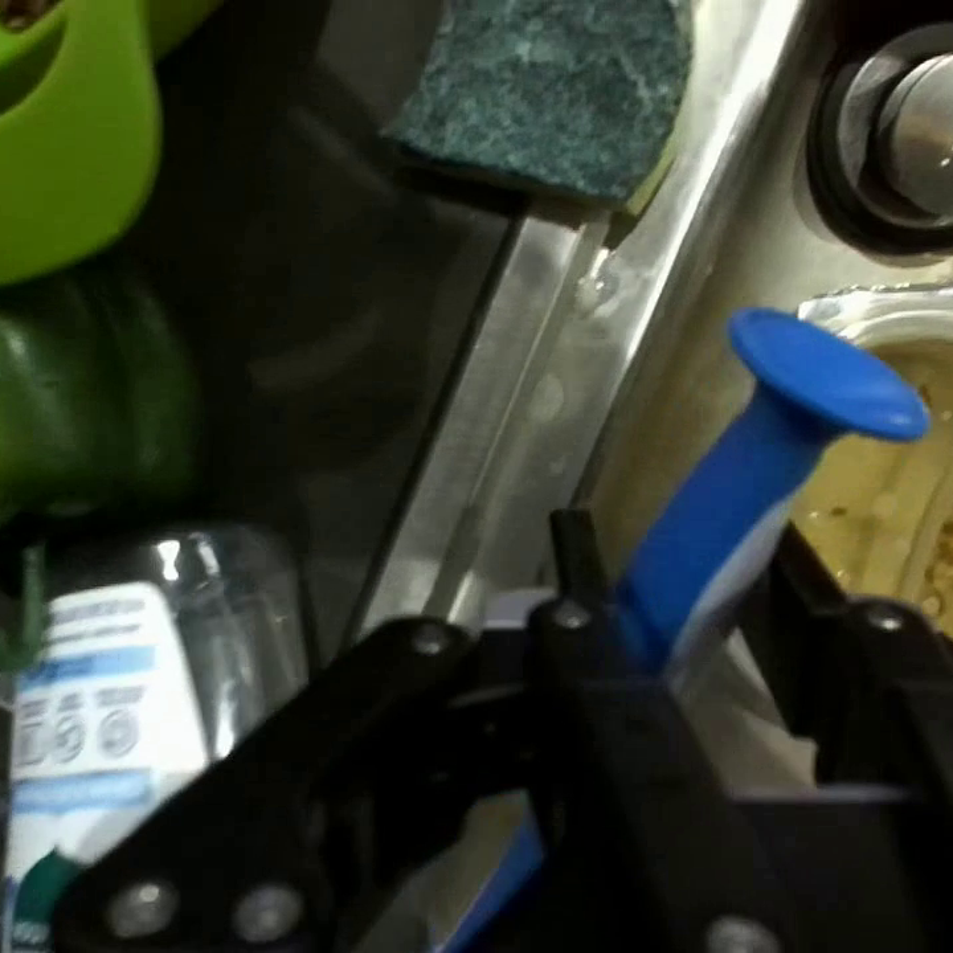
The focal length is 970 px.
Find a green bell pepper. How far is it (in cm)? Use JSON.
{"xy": [19, 388], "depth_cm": 21.8}
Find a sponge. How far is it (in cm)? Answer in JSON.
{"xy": [543, 107], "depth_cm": 23.5}
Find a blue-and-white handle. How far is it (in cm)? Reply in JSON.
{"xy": [831, 395], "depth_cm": 13.9}
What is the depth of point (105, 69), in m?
0.188
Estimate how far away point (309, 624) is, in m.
0.281
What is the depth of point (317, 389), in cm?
27.5
